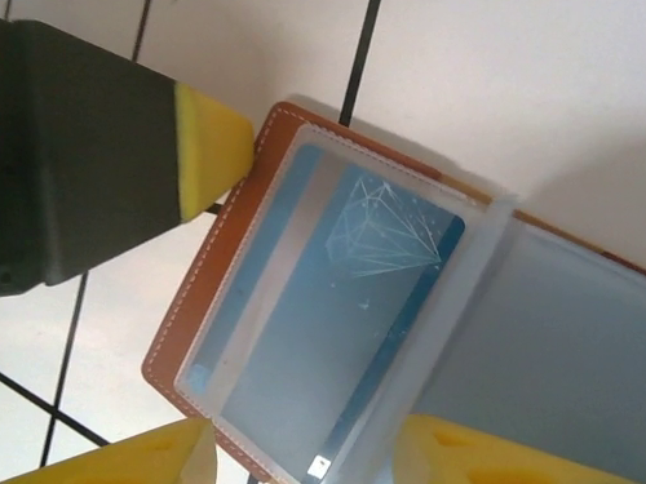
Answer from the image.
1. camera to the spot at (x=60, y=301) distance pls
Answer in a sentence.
The distance between the lens and the spot at (x=60, y=301) is 0.210 m.
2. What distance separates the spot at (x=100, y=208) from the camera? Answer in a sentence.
The spot at (x=100, y=208) appears at a camera distance of 0.117 m.
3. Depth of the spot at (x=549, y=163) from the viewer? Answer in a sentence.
Seen from the camera, the spot at (x=549, y=163) lies at a depth of 0.132 m.
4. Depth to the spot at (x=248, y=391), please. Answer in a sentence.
From where the picture was taken, the spot at (x=248, y=391) is about 0.152 m away.
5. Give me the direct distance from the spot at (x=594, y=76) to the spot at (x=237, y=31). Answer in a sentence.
From the spot at (x=594, y=76) to the spot at (x=237, y=31) it is 0.115 m.
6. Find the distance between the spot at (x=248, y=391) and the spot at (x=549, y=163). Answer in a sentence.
The 3D distance between the spot at (x=248, y=391) and the spot at (x=549, y=163) comes to 0.105 m.
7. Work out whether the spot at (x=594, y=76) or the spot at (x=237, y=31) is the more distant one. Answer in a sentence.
Of the spot at (x=594, y=76) and the spot at (x=237, y=31), the camera is farther from the spot at (x=237, y=31).
